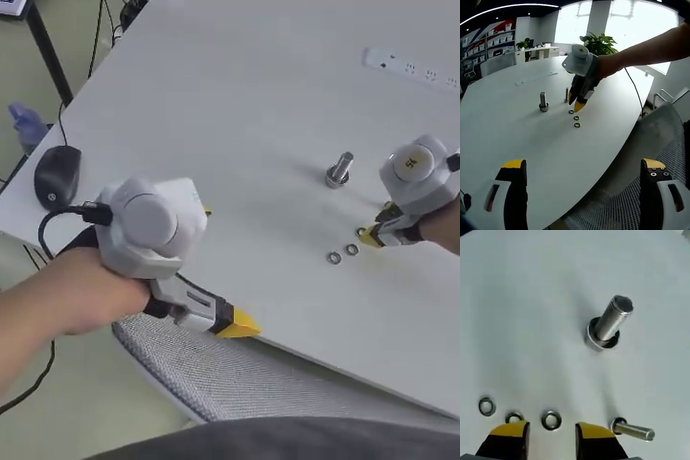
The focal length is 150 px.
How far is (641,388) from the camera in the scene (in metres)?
0.158

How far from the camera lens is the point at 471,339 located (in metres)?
0.144

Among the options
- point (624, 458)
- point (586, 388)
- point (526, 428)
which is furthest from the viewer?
point (586, 388)

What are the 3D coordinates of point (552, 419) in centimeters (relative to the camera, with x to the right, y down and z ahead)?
(-1.9, 7.0, 13.0)

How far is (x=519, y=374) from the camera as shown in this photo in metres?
0.141

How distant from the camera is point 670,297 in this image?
23.3cm

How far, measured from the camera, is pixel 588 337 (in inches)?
6.12

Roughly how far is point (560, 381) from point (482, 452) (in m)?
0.100

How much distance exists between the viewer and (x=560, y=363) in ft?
0.498

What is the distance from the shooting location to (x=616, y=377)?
6.20 inches

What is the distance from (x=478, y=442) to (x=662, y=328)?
269 mm

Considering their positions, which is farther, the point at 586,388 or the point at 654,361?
the point at 654,361

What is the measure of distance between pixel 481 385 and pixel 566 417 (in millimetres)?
91

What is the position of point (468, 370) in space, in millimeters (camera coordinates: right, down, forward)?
(-111, 26, 131)

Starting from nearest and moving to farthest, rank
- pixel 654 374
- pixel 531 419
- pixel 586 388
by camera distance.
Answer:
pixel 531 419 < pixel 586 388 < pixel 654 374

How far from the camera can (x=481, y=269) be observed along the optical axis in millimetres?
186

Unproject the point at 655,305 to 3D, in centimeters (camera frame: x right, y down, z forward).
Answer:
(13.1, -6.4, 21.3)

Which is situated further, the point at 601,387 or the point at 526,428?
the point at 601,387

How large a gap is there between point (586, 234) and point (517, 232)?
14.5 centimetres

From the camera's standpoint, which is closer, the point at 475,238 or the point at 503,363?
the point at 503,363

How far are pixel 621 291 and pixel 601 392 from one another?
145mm

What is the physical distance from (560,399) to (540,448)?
0.171 ft

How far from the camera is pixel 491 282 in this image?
0.178 m
